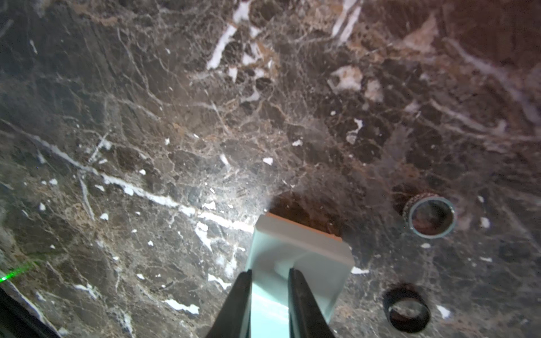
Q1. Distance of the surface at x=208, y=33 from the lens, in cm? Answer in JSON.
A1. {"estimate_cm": 11.0}

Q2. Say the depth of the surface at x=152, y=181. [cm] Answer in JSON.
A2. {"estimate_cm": 13.8}

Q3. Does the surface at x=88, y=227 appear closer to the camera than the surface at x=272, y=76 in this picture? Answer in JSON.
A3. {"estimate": false}

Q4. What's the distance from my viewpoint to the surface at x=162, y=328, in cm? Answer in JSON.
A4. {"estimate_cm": 16.4}

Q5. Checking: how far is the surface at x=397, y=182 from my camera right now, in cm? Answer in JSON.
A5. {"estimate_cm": 10.3}

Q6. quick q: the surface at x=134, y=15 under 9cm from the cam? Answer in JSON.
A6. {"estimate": false}

